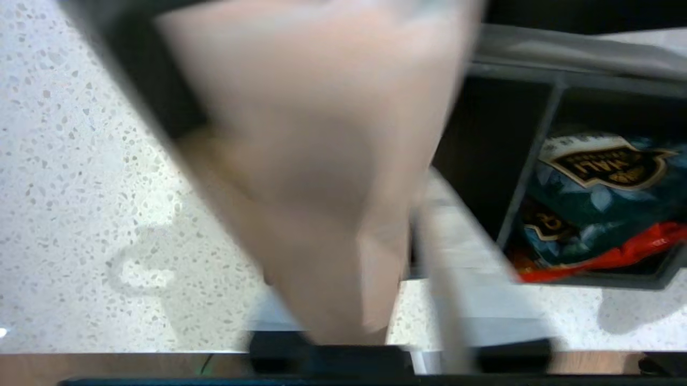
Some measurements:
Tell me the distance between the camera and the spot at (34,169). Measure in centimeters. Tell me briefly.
Approximately 20.4 cm.
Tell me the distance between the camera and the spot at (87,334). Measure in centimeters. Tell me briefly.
Approximately 22.7 cm.
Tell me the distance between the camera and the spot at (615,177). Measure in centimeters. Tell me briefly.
Approximately 13.3 cm.
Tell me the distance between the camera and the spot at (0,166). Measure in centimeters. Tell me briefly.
Approximately 20.3 cm.
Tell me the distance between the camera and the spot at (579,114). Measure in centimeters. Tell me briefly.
Approximately 12.6 cm.
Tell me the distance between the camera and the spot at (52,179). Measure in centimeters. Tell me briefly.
Approximately 20.6 cm.
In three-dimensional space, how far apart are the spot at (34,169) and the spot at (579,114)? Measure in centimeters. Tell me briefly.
About 28.1 cm.
